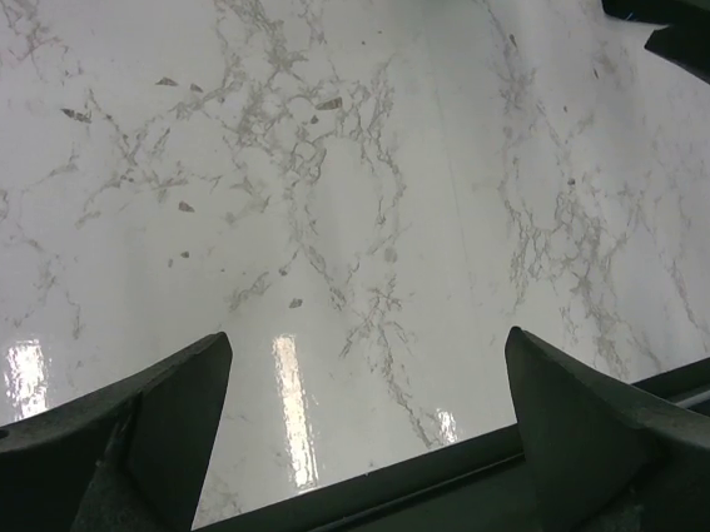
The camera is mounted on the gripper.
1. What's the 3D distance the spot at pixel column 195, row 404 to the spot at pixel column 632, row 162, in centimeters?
That's roughly 60.8 centimeters.
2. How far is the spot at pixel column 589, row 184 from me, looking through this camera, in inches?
I'd say 21.1 inches.
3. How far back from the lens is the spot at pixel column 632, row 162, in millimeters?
574 millimeters or so.
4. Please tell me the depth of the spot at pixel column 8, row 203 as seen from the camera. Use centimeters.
Somewhere near 30.4 centimeters.
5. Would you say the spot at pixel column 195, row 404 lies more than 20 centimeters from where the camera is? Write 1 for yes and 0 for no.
0
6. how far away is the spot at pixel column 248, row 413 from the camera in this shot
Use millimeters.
That's 346 millimeters.
